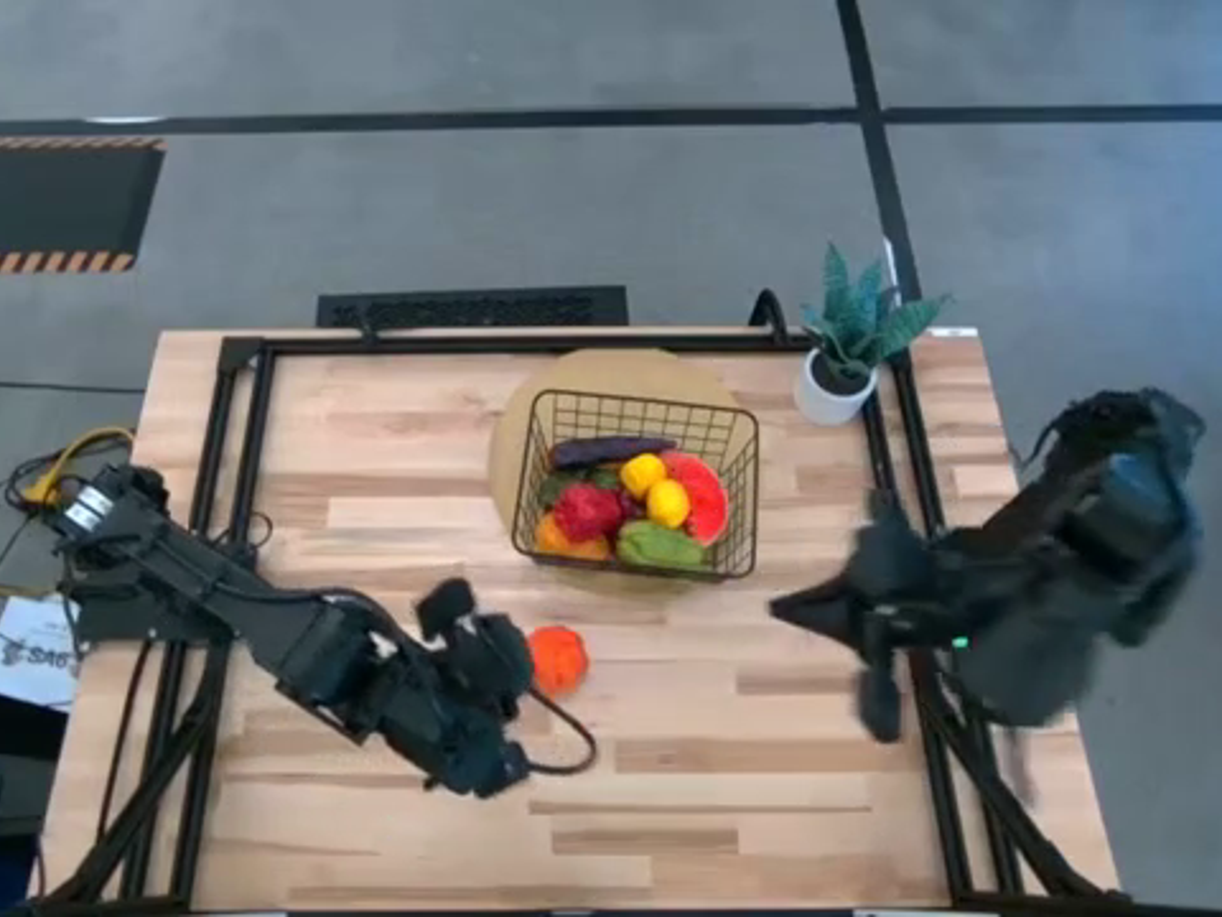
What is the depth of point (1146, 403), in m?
0.60
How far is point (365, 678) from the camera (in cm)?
60.8
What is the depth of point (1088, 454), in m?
0.69
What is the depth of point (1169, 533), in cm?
46.6
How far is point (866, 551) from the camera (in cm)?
52.6
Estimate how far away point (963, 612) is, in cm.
52.1
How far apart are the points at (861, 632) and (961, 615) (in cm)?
7.0
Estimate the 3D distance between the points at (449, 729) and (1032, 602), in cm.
36.9
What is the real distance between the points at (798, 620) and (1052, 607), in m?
0.18
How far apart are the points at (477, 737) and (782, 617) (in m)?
0.25
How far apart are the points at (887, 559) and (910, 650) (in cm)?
10.4
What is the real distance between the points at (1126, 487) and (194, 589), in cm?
61.1
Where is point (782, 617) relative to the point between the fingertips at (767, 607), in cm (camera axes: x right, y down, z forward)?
0.9, 0.6, -1.0
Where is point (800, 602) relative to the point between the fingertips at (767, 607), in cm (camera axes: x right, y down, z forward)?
2.1, -0.7, -1.7
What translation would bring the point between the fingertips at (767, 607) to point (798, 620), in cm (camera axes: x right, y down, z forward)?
1.7, 0.6, -2.2
